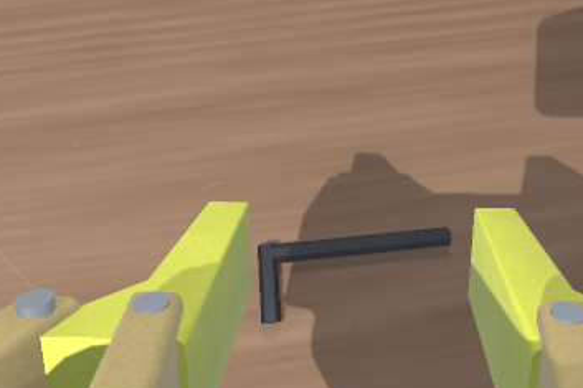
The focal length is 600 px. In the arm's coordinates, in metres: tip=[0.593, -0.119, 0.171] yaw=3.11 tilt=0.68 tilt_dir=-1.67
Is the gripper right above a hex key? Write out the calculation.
Hex key: pixel (332, 250)
Where the gripper would land if lowered straight down: (345, 299)
Offset right in the image ≈ -0.004 m
Offset up in the image ≈ 0.015 m
Image right, in the arm's axes = (cos(yaw), sin(yaw)) = (cos(3.11), sin(3.11)) = (-1.000, 0.032)
Image up, in the arm's axes = (-sin(yaw), cos(yaw)) = (-0.032, -1.000)
Move = offset right · image right + offset up · image up = -0.004 · (-1.000, 0.032) + 0.015 · (-0.032, -1.000) = (0.004, -0.015) m
Target = tip + move = (0.593, -0.119) + (0.004, -0.015) = (0.597, -0.134) m
Distance to move = √(0.004² + (-0.015)²) = 0.016 m
Lined up (within 0.02 m)? 0.016 < 0.02, so yes
